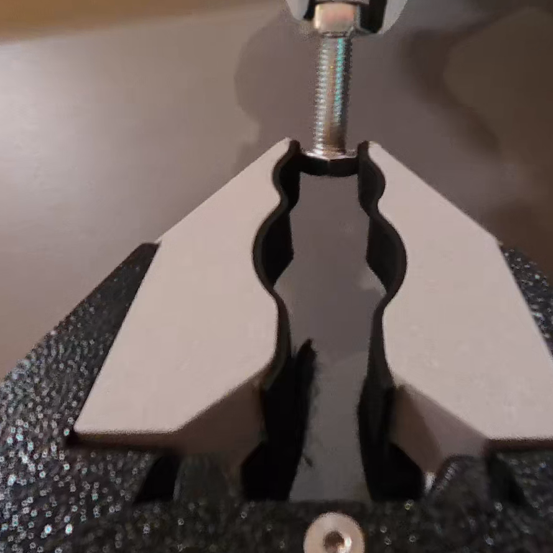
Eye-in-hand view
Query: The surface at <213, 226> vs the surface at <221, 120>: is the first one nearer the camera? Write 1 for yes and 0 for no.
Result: 1
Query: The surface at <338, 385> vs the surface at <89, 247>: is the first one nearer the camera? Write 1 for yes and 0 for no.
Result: 1
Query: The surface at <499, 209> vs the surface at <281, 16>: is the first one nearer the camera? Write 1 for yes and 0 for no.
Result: 1
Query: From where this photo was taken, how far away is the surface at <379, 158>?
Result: It's about 118 millimetres away.
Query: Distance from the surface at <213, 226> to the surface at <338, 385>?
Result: I'd say 82 millimetres.
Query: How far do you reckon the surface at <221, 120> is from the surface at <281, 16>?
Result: Straight line: 73 millimetres.
